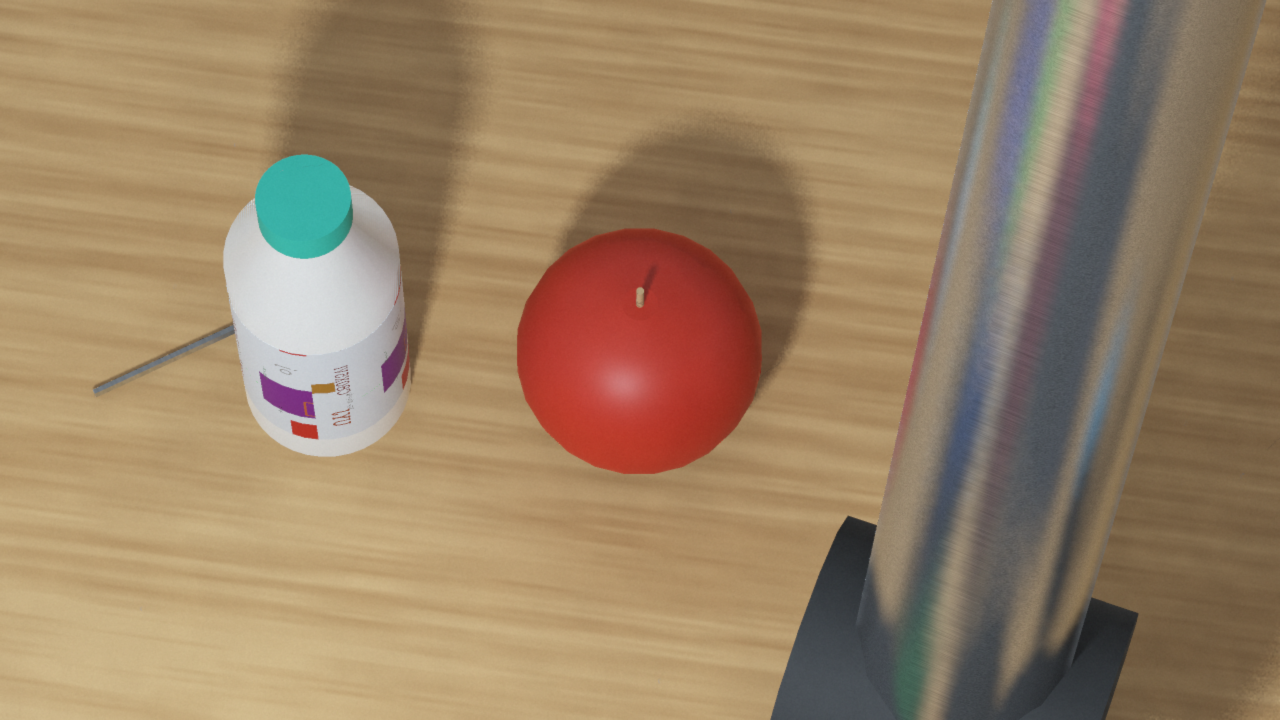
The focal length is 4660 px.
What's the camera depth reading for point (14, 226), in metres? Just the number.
1.61
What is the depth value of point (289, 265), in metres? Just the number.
1.46
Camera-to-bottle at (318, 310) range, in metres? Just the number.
1.47
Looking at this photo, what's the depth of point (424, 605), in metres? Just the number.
1.55
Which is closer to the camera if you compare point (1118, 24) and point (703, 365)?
point (1118, 24)
